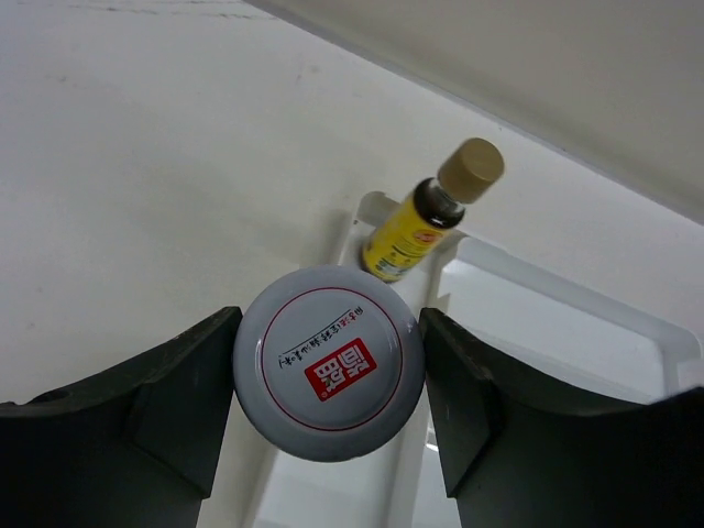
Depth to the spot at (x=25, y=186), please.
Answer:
305 millimeters.
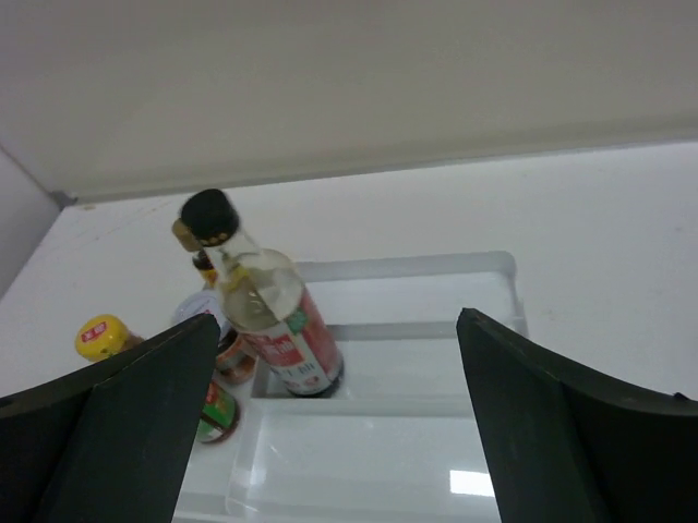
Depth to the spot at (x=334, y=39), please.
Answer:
499 millimeters.
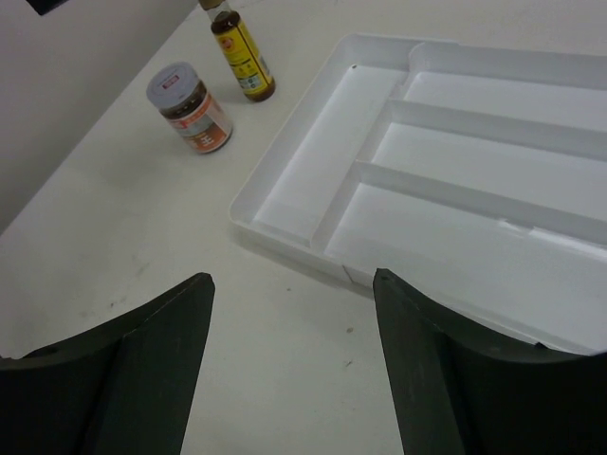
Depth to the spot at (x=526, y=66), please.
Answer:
361 millimeters.
